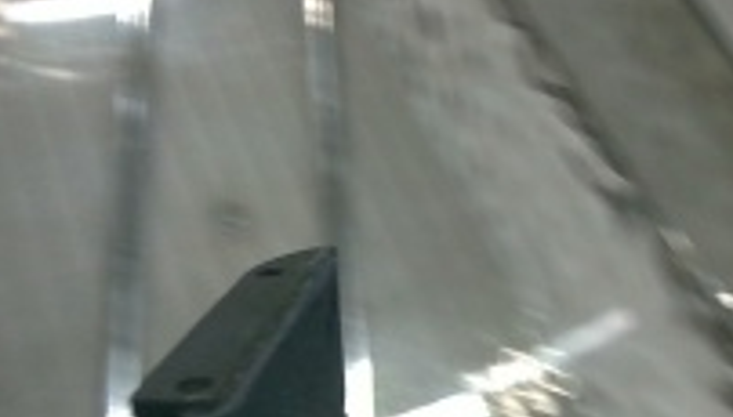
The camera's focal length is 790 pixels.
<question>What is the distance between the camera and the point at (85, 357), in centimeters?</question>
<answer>21.9 centimeters</answer>
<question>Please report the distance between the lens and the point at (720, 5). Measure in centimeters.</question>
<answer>34.9 centimeters</answer>
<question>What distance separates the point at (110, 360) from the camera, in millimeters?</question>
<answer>219 millimeters</answer>
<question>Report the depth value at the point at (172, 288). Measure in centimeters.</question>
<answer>23.3 centimeters</answer>
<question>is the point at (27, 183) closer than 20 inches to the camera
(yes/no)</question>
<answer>yes</answer>
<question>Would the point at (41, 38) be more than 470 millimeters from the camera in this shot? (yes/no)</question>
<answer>no</answer>
